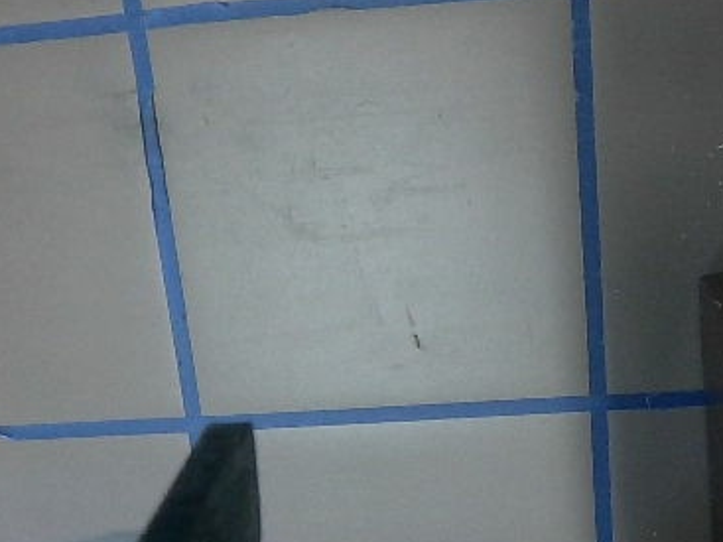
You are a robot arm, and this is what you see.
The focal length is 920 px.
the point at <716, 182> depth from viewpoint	47.9 centimetres.
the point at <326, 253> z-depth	52.6 centimetres.
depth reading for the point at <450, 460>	55.0 centimetres.
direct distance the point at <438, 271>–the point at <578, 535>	18.2 centimetres.
